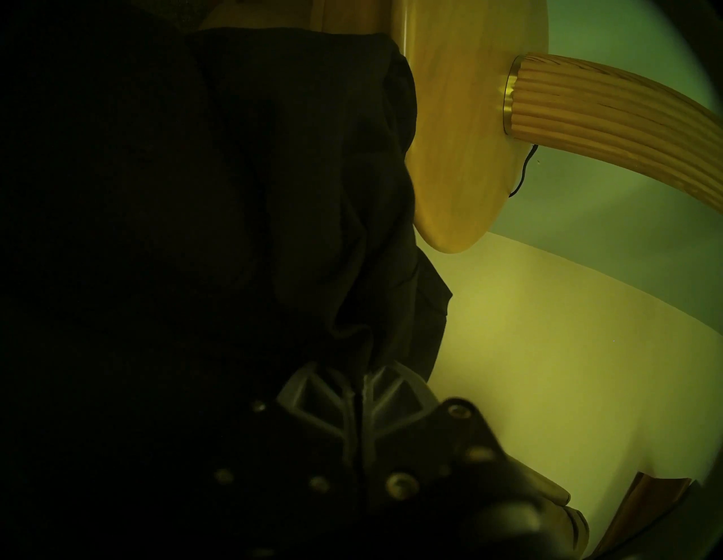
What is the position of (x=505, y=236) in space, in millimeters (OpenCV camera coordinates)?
(624, -181, 1129)

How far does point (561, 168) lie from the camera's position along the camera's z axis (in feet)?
2.369

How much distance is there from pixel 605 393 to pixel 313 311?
3.594ft

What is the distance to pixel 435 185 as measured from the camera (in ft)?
0.849

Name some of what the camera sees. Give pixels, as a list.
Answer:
- jacket [235, 195]

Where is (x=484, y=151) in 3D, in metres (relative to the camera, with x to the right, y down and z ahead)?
(0.155, -0.157, 0.321)

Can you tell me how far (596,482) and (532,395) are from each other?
1.164 feet

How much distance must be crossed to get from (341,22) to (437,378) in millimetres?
1008

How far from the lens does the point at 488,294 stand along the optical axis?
1.047 m

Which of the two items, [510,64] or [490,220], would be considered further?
[490,220]

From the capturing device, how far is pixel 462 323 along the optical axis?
1.031 metres

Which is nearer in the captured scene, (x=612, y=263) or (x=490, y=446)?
(x=490, y=446)

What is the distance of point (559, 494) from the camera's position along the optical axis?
0.407 meters

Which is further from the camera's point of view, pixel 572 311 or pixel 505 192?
pixel 572 311

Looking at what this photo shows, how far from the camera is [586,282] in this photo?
3.049ft

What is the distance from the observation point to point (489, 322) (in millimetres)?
997

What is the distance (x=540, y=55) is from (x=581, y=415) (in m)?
0.987

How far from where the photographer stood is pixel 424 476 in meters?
0.057
